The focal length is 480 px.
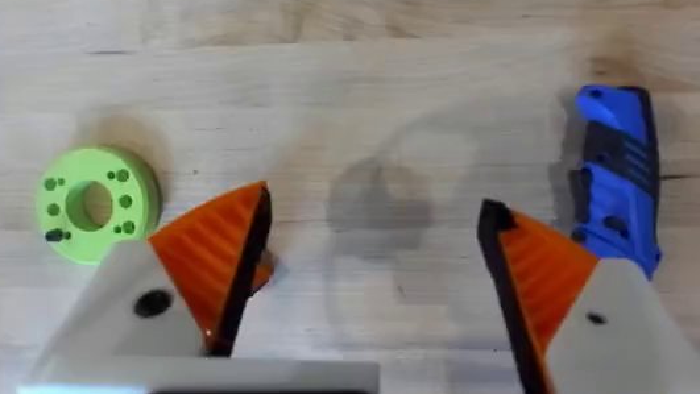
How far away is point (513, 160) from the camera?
0.334 meters

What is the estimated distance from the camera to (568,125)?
32.7cm

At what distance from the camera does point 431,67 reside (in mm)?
338

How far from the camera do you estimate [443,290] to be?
34.7 centimetres

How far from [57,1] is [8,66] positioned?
0.064 m

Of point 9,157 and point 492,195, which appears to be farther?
point 9,157

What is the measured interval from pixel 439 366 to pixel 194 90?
27.3 cm

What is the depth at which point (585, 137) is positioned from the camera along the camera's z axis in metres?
0.307

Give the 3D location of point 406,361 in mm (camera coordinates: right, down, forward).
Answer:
(41, 120, 355)

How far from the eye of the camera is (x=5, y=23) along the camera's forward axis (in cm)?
38.4

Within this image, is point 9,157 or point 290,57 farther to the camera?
point 9,157

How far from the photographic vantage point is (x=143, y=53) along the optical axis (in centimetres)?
36.9

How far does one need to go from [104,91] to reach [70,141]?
1.89 inches

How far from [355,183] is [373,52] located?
96 millimetres

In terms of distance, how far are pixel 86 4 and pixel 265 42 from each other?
145 mm

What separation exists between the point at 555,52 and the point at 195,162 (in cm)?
27.2

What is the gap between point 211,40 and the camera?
0.360 m

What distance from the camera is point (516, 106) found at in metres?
0.332

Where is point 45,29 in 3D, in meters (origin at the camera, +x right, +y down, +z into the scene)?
(-0.236, -0.130, 0.379)

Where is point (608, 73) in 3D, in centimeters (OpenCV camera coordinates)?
(17.7, -8.5, 32.1)
